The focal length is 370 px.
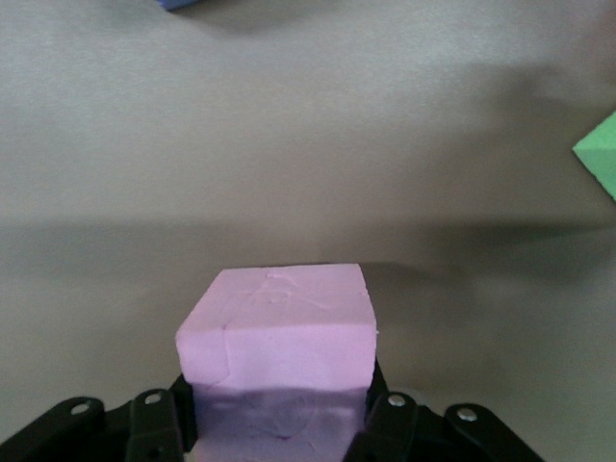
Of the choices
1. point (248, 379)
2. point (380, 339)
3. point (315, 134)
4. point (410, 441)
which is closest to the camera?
point (410, 441)

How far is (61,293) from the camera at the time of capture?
195 millimetres

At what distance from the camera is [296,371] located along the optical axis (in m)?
0.115

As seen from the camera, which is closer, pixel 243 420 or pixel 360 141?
pixel 243 420

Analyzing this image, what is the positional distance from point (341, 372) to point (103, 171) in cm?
15.0

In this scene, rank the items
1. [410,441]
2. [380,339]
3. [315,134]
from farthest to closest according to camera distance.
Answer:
[380,339] > [315,134] > [410,441]

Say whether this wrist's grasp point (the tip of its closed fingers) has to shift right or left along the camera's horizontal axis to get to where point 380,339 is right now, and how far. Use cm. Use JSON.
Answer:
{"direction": "right", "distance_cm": 4.9}

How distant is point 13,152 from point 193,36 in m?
0.104

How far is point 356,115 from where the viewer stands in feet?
0.594

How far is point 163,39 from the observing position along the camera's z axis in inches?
6.72

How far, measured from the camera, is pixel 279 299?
132 millimetres

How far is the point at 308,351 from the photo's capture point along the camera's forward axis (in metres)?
0.114

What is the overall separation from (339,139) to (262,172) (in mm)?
41

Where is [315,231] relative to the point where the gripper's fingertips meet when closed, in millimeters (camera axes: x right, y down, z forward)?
(12, -64, 28)

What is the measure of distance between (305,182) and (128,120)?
0.090 m

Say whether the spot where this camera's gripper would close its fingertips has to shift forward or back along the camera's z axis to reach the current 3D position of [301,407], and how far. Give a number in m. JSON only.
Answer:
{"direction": "back", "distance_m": 0.046}

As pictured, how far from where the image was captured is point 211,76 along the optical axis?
0.573 feet

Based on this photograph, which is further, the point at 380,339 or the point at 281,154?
the point at 380,339

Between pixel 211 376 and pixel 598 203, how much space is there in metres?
0.208

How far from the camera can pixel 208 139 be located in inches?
7.12

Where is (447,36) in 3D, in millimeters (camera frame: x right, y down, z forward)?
(64, -94, 175)

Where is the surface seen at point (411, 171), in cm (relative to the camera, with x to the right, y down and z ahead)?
(5.1, -3.2, 18.8)

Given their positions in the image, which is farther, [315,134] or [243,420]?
[315,134]

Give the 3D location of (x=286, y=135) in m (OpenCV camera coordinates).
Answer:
(-0.012, -0.049, 0.182)

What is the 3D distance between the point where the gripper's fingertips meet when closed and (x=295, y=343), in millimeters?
59

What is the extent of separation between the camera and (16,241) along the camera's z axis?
0.189 metres

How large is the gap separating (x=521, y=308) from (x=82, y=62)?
25.6cm
